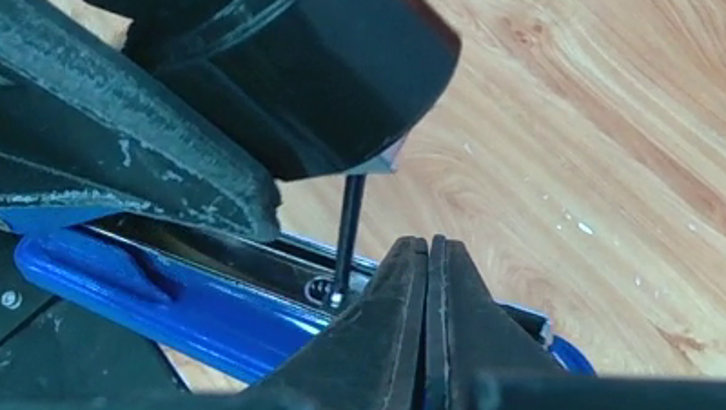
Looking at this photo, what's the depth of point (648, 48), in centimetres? 43 centimetres.
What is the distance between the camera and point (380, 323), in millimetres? 102 millimetres.
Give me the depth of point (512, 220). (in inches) 16 inches.
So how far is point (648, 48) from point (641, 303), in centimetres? 15 centimetres.
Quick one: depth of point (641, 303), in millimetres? 382 millimetres.
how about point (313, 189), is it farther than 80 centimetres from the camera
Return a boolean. False
